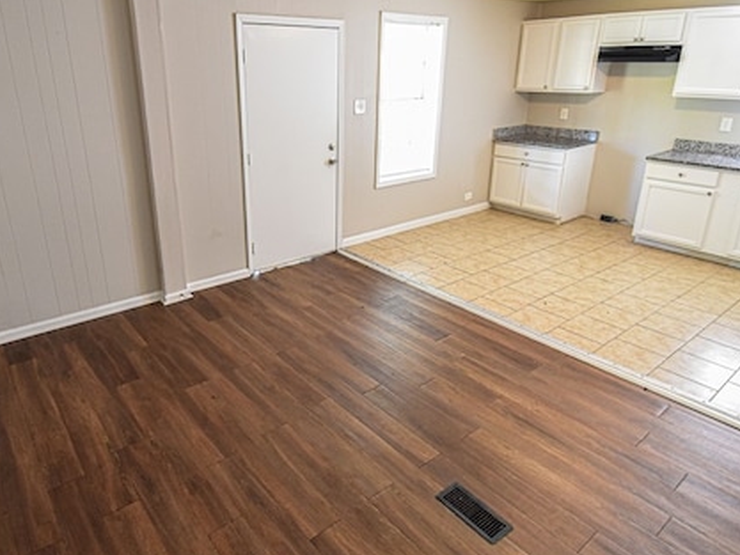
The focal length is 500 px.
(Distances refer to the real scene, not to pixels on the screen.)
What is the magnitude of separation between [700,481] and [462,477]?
1055mm

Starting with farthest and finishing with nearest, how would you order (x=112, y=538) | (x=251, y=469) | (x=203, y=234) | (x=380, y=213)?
1. (x=380, y=213)
2. (x=203, y=234)
3. (x=251, y=469)
4. (x=112, y=538)

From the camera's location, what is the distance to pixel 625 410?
2.89 m

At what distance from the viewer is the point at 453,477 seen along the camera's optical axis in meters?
2.38

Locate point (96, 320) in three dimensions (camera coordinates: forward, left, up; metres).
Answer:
(3.53, 2.01, -0.31)

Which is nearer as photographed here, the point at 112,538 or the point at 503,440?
the point at 112,538

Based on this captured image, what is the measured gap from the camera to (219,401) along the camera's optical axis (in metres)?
2.77

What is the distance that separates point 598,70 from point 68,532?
6139 millimetres

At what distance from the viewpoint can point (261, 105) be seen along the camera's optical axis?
13.0 ft

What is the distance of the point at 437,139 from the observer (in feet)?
18.3

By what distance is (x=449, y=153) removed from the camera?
228 inches

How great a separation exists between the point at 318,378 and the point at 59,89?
246cm

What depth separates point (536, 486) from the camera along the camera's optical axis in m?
2.36

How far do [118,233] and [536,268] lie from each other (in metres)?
3.57

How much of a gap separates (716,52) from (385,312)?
3889mm

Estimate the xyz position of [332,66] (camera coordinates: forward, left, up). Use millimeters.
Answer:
(4317, 338, 1864)

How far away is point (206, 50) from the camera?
3.54 meters

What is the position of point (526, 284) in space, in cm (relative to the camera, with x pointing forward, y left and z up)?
(438, -129, -5)

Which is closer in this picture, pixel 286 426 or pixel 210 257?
pixel 286 426

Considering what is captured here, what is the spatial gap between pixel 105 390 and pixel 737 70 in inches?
224

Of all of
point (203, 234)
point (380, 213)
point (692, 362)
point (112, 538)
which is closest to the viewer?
point (112, 538)

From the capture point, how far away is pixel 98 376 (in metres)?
2.91

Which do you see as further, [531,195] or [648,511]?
[531,195]
